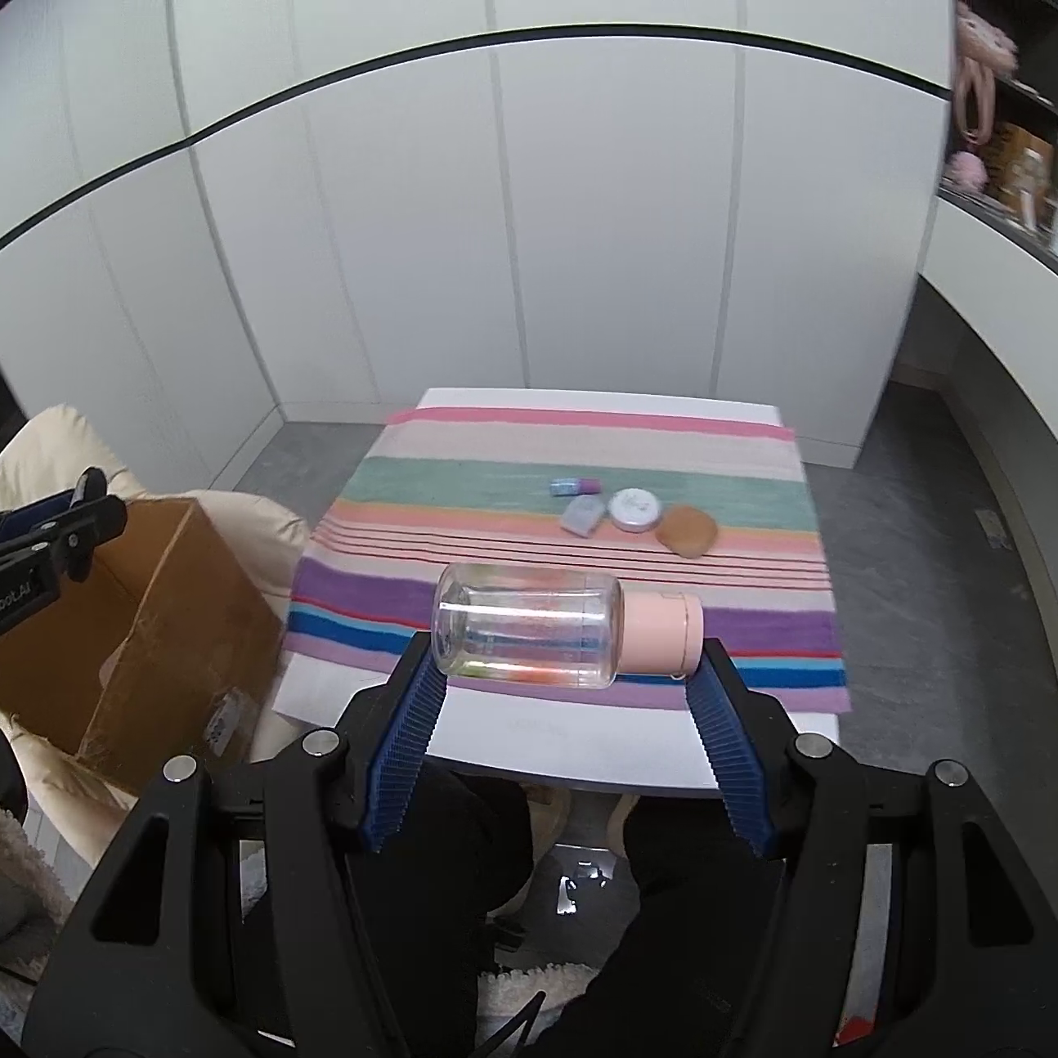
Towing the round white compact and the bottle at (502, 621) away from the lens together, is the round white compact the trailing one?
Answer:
no
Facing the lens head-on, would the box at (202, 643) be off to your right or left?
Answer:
right
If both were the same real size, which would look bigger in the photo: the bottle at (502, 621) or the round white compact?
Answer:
the bottle
